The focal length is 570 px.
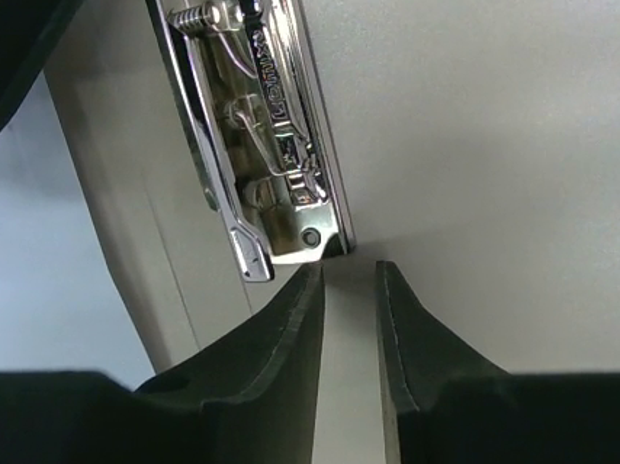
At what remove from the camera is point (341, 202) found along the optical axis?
0.157m

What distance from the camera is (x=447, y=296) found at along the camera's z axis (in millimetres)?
159

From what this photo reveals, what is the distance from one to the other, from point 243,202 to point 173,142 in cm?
2.7

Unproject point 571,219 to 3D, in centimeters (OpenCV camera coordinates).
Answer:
(6.7, -0.3, 14.2)

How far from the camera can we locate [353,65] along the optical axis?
145 mm

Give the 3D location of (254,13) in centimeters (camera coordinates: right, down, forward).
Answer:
(-1.4, -5.6, 14.6)

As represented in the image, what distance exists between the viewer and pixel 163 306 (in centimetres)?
18.7

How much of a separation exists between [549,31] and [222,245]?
106 millimetres

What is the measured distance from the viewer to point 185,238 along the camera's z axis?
0.176 metres

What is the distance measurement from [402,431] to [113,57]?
0.481ft

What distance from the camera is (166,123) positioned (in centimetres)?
16.6

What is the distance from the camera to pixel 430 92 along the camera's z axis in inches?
5.59

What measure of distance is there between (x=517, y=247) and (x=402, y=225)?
0.102ft

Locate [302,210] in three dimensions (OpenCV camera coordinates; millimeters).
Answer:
(-2, -6, 160)

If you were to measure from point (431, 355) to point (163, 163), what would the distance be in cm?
11.1

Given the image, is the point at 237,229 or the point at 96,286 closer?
the point at 237,229

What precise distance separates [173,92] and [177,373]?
9.8cm

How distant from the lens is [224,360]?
89mm

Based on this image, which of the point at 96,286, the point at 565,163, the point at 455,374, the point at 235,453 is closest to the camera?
the point at 235,453

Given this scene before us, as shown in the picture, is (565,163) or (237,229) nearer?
(565,163)

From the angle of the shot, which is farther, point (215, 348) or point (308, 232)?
point (308, 232)

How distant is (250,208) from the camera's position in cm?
16.3

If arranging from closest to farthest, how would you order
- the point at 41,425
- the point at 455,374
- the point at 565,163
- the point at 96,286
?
the point at 41,425
the point at 455,374
the point at 565,163
the point at 96,286
